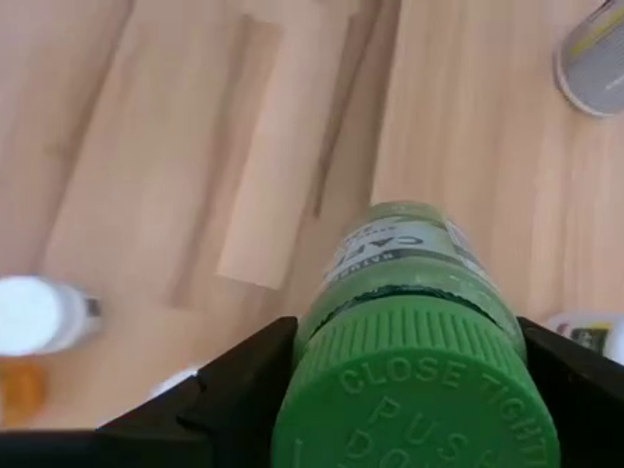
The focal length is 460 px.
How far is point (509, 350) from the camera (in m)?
0.071
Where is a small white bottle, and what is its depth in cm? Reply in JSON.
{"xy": [34, 315], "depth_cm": 19.1}
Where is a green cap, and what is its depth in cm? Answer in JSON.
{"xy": [415, 426], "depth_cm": 6.6}
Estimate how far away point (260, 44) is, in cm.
30.8
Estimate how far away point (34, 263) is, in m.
0.254
